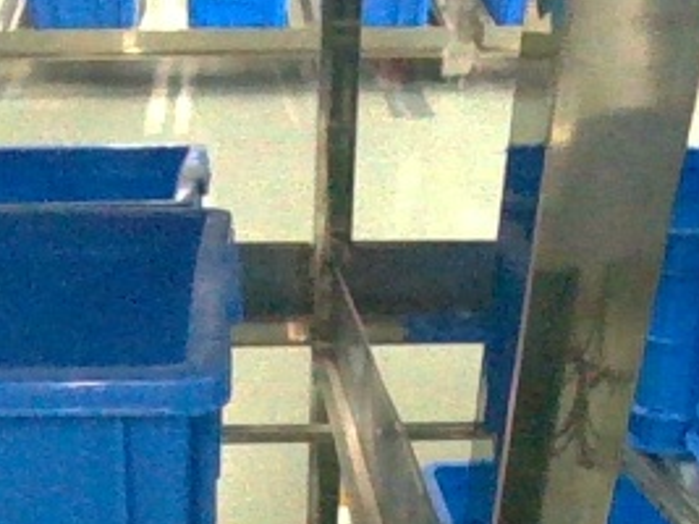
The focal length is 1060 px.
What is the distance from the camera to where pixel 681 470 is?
73.7cm

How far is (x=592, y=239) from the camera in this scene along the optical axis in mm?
293

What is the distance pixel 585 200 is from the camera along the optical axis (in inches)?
11.32

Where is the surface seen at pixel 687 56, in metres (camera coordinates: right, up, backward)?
(0.084, 0.051, -0.273)

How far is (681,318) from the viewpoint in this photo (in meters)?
0.702

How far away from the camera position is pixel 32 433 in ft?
1.318

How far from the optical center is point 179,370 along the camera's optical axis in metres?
0.402

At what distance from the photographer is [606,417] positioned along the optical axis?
0.320m

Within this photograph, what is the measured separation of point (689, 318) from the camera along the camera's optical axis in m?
0.698

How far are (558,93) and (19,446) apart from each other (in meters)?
0.249

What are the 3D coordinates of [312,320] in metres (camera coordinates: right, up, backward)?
(-0.038, -0.062, -1.094)

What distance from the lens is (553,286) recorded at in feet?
0.979

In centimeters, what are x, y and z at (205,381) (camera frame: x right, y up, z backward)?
(-5.4, -4.5, -39.6)
